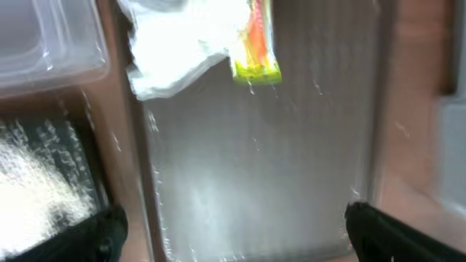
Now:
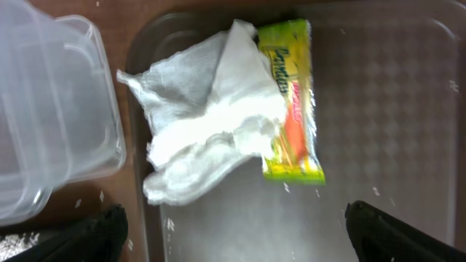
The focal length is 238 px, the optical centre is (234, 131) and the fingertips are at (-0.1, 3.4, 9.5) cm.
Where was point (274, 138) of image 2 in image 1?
[242, 41]
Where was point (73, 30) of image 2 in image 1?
out of view
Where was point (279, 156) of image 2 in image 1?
[245, 59]
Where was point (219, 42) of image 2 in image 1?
out of view
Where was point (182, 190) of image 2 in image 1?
[167, 86]
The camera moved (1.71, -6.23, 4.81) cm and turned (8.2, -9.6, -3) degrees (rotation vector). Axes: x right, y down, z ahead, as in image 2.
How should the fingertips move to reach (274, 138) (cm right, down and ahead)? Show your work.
Match in image 1: (242, 41)
Lens distortion: small
With the camera's turn undone = (242, 41) rotated by (-8.2, 9.6, 3) degrees = (285, 78)
Shift in y = 78 - 138 = -60 px
Pixels from centre = 78 - 131 = -53 px
Depth = (focal length × move down - pixels from centre × move ahead) / shift = (238 × (-6.23) - (-53) × 4.81) / (-60) = (-1482.74 - (-254.93)) / (-60) = -1227.81 / (-60) = 20.5 cm
Right of the camera = (x - centre x) × depth / focal length = (274 - 234) × 20.5 / 238 = 3.4 cm
Down from the camera = (y - centre y) × depth / focal length = (138 - 131) × 20.5 / 238 = 0.6 cm
Offset = (right, down, depth) - fingertips = (3.4, 0.6, 20.5) - (-0.1, 3.4, 9.5) = (3.5, -2.8, 11.0) cm
Would closing now pinch that exact spot? no
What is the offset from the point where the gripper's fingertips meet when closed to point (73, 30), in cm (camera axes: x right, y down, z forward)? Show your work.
Match in image 1: out of view, so can't triangulate
Depth ≈ 21.2 cm
Right of the camera ≈ -14.7 cm
Down from the camera ≈ -9.2 cm
Offset = (right, down, depth) - fingertips = (-14.7, -9.2, 21.2) - (-0.1, 3.4, 9.5) = (-14.6, -12.6, 11.7) cm
Would closing now pinch that exact spot? no
